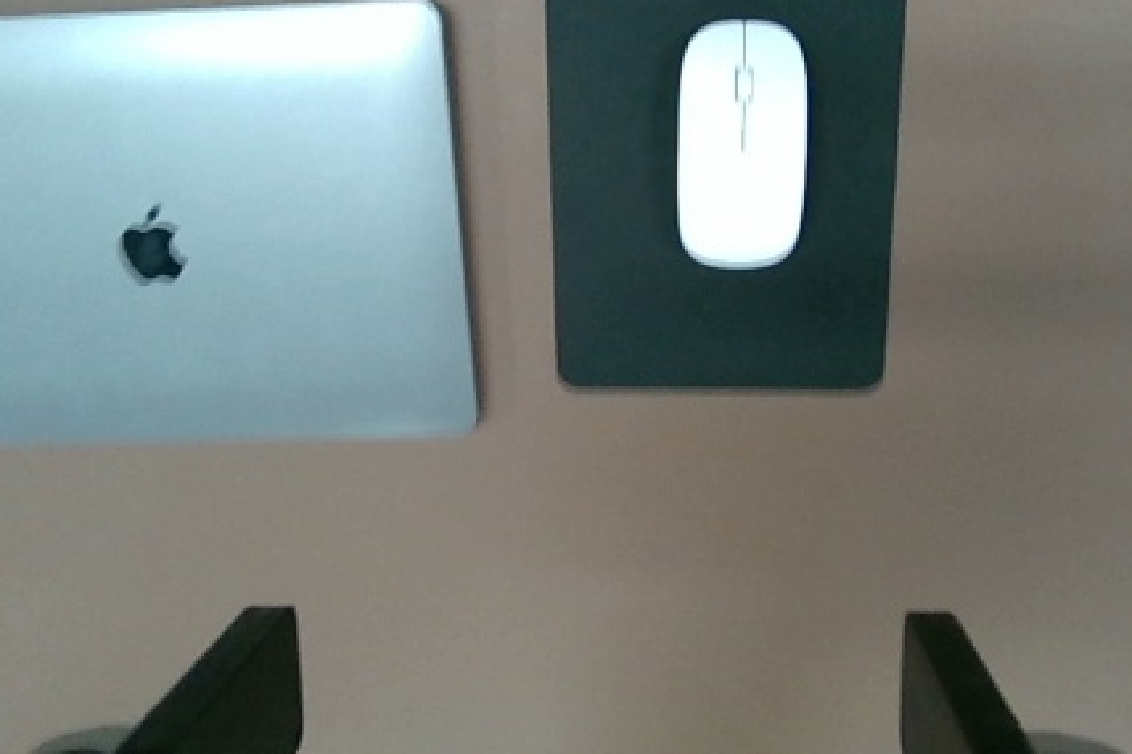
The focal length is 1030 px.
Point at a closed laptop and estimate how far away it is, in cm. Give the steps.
Pixel: (154, 226)
Endpoints: (133, 13), (150, 439)
Apparent size = sqrt((150 - 133)^2 + (439 - 13)^2) = 426 px
Actual size: about 21.3 cm
Distance = focal length * actual size / apparent size = 1030 * 21.3 / 426 = 51.5 cm
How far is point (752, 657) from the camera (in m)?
0.56
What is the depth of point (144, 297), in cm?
50.2
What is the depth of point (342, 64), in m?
0.47
